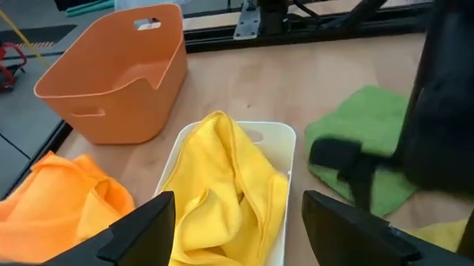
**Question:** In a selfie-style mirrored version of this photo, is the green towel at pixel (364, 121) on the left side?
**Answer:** Yes

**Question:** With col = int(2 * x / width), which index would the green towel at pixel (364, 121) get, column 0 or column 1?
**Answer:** Column 1

